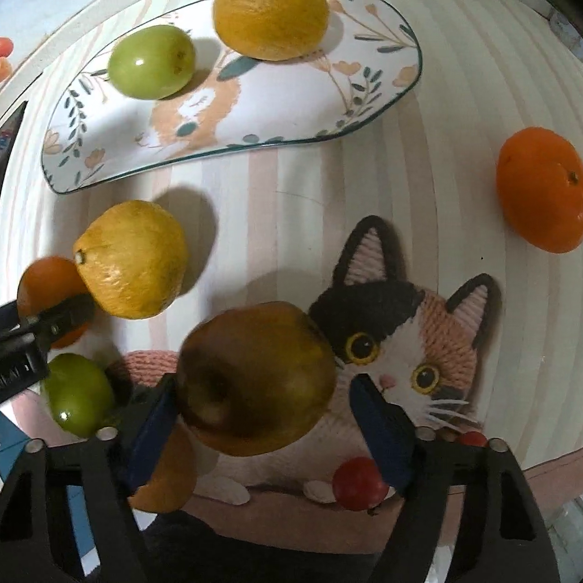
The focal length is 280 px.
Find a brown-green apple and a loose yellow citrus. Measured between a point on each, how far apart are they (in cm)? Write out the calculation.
Brown-green apple: pixel (256, 377), depth ≈ 8.7 cm
Loose yellow citrus: pixel (130, 258), depth ≈ 10.3 cm
Offset in the image plane ≈ 6.7 cm
Depth offset = 10.3 − 8.7 = 1.6 cm
Distance = √(offset in the image plane² + depth offset²) = √(6.7² + 1.6²) = 6.9 cm
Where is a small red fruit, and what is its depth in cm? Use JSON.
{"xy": [357, 483], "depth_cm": 11.3}
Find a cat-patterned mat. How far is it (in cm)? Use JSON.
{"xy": [402, 341], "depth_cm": 12.3}
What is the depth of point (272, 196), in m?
0.134
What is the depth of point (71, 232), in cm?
17.6
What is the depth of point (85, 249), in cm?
9.7
